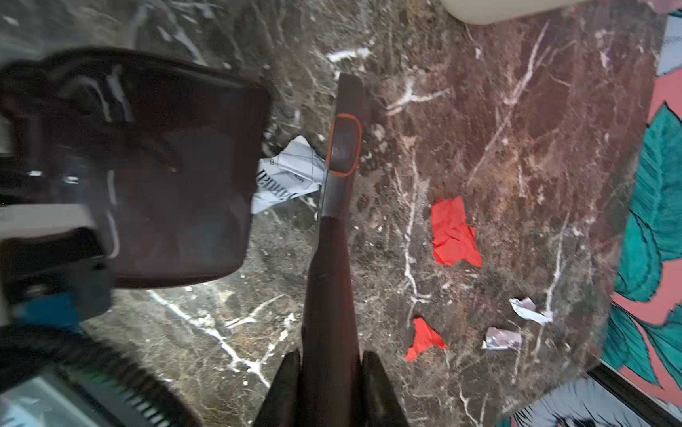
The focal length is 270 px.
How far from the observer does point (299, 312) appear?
0.314 metres

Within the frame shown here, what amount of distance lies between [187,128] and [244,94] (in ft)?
0.168

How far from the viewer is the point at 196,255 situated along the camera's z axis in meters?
0.234

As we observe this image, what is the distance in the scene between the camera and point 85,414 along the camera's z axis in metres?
0.269

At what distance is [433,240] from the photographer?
1.109 feet

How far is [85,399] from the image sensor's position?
0.868 ft

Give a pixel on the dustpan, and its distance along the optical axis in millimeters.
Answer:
(148,165), 194 millimeters

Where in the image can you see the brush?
[344, 144]

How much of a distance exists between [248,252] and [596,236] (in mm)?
521

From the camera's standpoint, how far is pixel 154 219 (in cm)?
20.8

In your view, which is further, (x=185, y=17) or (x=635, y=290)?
(x=635, y=290)

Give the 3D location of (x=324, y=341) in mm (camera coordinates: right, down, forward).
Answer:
(-6, 40, 88)

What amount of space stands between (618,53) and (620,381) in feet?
2.115

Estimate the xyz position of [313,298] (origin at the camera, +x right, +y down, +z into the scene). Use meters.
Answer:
(-0.011, 0.032, 0.105)

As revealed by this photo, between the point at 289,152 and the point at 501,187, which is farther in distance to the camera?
the point at 501,187

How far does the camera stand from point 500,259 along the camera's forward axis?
1.275 ft

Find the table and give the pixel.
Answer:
(526, 132)

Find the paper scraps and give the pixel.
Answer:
(454, 232)

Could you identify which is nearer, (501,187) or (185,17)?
(185,17)

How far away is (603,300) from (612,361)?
21.2 cm

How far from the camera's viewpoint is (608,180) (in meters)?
0.400
